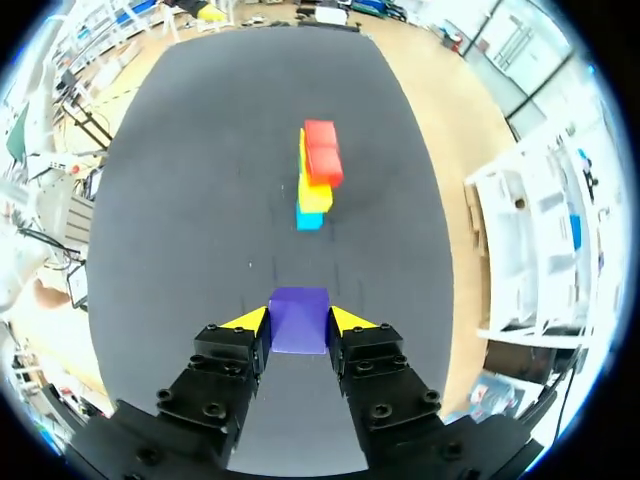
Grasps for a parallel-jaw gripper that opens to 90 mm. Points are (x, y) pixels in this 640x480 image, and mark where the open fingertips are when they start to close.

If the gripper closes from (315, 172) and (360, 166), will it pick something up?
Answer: No

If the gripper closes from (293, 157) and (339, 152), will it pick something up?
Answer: Yes

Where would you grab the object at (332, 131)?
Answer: [[281, 169], [352, 167]]

